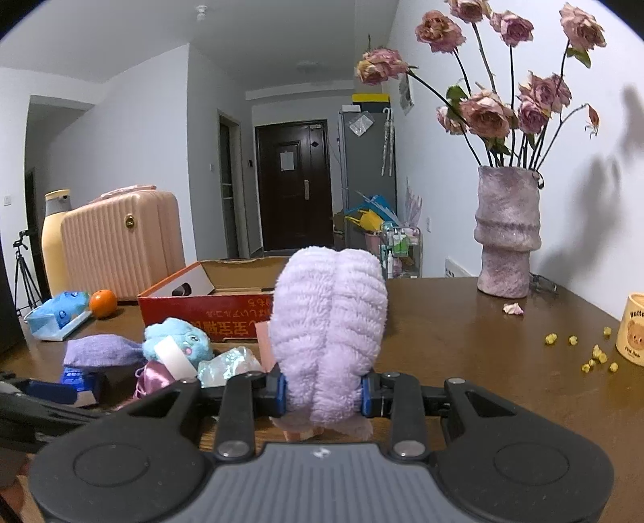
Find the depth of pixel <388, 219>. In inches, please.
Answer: approx. 97.1 in
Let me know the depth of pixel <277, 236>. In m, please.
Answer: approx. 4.955 m
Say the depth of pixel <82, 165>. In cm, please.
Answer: approx. 247.3 cm
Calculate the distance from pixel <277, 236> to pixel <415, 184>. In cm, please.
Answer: approx. 322.2 cm
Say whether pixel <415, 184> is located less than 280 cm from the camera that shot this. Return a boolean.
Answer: true
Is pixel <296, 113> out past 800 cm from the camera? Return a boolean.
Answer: false
